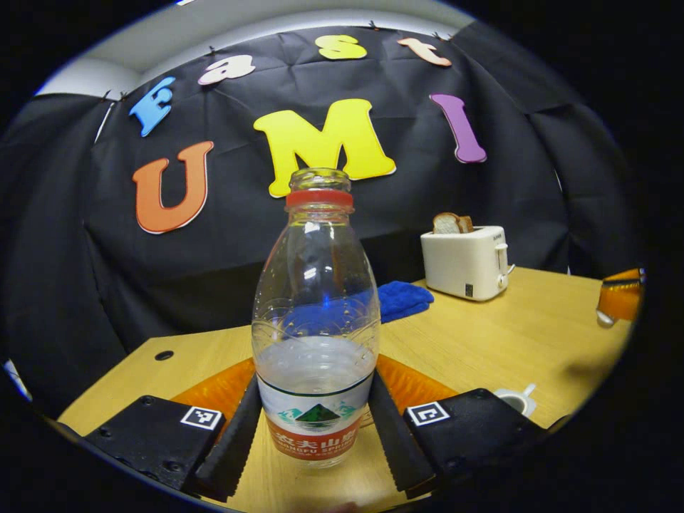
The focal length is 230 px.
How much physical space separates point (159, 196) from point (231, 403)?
644 millimetres

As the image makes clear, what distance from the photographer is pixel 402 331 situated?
1.217ft

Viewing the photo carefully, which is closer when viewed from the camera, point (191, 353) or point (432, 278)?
point (191, 353)

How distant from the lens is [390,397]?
8.2 cm

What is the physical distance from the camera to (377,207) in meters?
0.55

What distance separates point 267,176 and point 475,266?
51.4 centimetres

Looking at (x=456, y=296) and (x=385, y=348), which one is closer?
(x=385, y=348)

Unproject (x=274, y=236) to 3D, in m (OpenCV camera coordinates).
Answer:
(-0.155, -0.054, 0.508)

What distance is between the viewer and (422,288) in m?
0.49

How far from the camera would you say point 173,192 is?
0.46 meters

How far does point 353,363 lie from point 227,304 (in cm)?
53.0

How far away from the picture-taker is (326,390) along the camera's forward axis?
0.08 m

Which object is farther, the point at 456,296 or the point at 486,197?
the point at 486,197

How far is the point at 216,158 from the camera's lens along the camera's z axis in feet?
1.58

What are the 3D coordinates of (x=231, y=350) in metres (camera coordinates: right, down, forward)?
(-0.217, 0.215, 0.381)

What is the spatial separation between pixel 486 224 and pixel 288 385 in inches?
29.98

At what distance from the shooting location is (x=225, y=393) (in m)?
0.08
